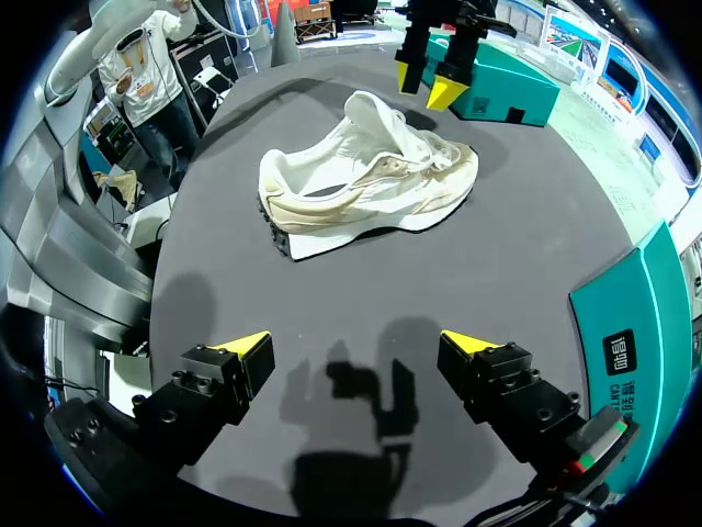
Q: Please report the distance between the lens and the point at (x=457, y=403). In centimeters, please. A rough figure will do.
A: Around 19cm
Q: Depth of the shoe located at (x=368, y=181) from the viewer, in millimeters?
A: Around 208mm
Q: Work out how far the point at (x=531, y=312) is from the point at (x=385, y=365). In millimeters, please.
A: Around 192mm
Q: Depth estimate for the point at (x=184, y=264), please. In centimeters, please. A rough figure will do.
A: Around 29cm
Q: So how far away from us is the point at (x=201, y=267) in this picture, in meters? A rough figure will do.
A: Around 0.28m
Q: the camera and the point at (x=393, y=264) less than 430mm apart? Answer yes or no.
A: Yes
